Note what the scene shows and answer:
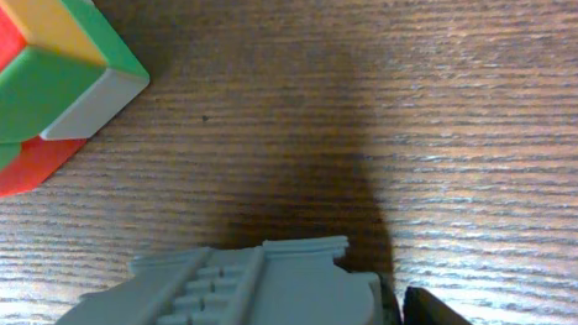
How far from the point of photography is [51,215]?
0.112 m

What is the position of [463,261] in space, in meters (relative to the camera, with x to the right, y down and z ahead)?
(0.045, 0.026, 0.108)

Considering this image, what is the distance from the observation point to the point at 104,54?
84 millimetres

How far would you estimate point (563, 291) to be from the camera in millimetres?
108

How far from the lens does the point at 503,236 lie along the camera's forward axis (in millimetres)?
107

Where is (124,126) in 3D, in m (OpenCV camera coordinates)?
(-0.046, -0.010, 0.109)

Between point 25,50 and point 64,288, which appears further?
point 64,288

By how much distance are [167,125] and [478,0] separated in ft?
0.278

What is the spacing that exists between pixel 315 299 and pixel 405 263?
0.152ft

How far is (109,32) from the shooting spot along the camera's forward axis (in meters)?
0.098

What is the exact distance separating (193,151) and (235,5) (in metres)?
0.040

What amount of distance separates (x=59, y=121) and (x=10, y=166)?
16 millimetres

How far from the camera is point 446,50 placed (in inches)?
4.06

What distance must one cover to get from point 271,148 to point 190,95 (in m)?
0.026

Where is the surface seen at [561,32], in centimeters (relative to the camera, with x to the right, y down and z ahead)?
(6.5, -3.1, 10.2)

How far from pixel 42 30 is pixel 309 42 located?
6.2 centimetres

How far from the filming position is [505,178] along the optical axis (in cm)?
10.6

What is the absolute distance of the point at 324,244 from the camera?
10.2 centimetres

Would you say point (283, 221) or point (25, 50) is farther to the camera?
point (283, 221)

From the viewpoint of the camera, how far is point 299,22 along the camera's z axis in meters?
0.104

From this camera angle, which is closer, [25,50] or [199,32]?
[25,50]
